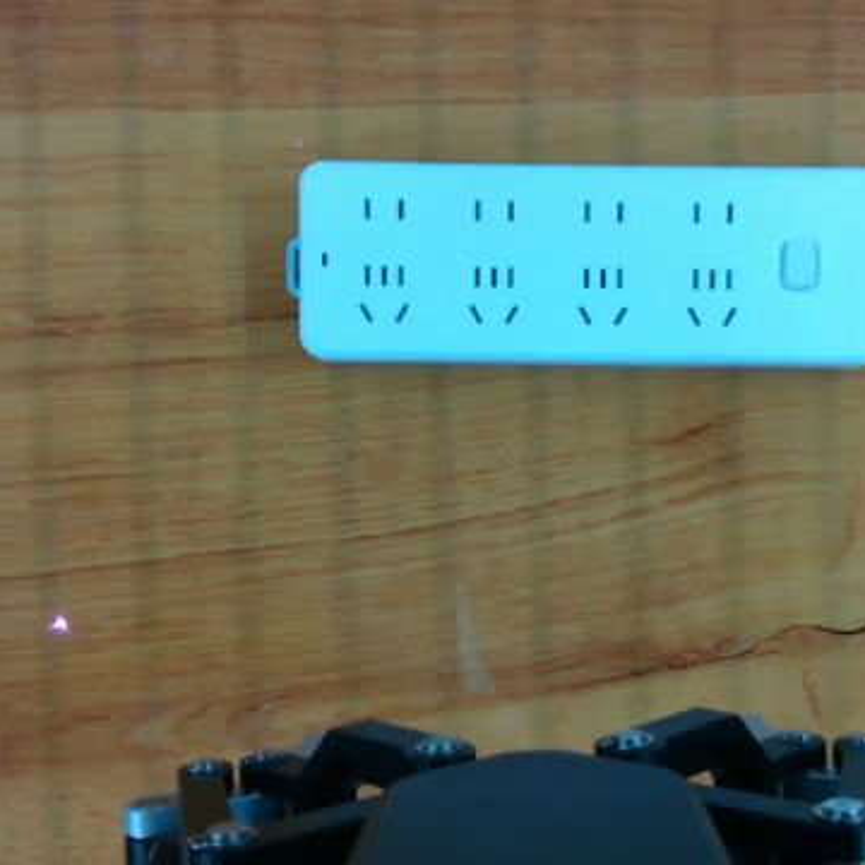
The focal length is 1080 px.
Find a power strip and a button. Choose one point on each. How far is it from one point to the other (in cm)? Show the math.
Power strip: at (462, 263), depth ≈ 40.8 cm
Button: at (798, 253), depth ≈ 41.0 cm
Offset in the image plane ≈ 12.7 cm
Depth offset = 41.0 - 40.8 = 0.2 cm
Distance = √(offset in the image plane² + depth offset²) = √(12.7² + 0.2²) = 12.7 cm
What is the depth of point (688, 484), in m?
0.44
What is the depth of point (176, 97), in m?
0.43
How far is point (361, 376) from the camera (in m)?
0.44
